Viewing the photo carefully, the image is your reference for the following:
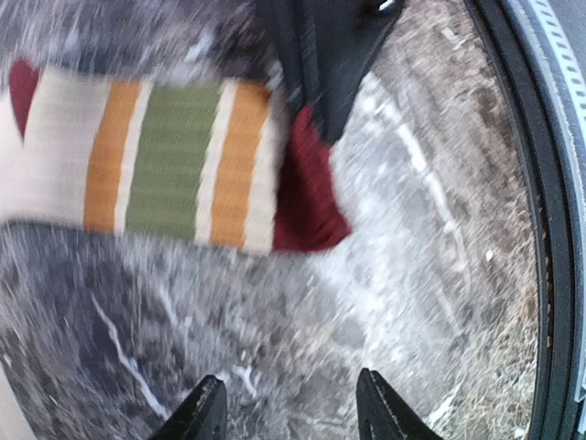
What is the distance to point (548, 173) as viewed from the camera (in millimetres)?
154

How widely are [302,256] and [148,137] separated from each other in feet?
0.277

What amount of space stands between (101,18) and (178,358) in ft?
0.602

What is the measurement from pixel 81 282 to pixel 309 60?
0.135m

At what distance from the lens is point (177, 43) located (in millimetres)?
134

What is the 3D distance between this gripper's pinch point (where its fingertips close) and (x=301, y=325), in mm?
43

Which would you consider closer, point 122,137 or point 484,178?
point 122,137

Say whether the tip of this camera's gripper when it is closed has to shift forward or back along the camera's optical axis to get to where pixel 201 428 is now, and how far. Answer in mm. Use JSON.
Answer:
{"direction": "back", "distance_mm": 30}

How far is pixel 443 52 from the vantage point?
14.9 cm

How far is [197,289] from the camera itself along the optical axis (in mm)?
130

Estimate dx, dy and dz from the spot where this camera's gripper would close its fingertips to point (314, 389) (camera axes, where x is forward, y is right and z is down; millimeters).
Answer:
(41, 11, 25)

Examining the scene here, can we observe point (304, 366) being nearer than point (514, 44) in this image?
Yes

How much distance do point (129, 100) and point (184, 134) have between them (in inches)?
1.33

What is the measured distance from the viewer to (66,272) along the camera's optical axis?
0.404 ft

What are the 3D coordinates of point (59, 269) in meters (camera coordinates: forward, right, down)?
(0.123, -0.108, 0.023)

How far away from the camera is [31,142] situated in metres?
0.114

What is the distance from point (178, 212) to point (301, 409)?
0.351 feet

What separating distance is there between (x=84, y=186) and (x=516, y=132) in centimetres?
23.7

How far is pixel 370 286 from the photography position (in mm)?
138

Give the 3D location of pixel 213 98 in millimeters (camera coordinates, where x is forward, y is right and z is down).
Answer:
(127, -31, -53)

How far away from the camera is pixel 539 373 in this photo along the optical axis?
149 mm

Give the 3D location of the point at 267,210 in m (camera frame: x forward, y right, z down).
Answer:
(0.127, -0.007, -0.004)

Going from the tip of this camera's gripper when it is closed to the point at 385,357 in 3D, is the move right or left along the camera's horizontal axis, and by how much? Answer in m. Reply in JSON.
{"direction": "right", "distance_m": 0.046}

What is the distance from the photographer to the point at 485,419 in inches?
5.62
